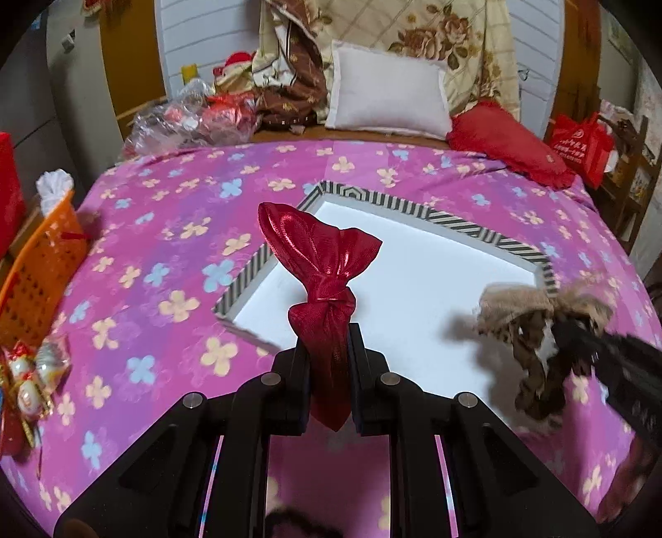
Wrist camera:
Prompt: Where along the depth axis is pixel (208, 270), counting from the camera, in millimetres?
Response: 280mm.

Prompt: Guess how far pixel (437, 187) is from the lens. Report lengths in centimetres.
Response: 39.0cm.

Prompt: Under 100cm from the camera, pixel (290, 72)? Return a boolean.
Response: True

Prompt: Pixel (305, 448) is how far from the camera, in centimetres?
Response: 16.2cm.

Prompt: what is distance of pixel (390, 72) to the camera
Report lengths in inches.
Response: 24.9in.

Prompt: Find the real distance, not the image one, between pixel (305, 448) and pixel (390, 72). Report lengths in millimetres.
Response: 947mm.

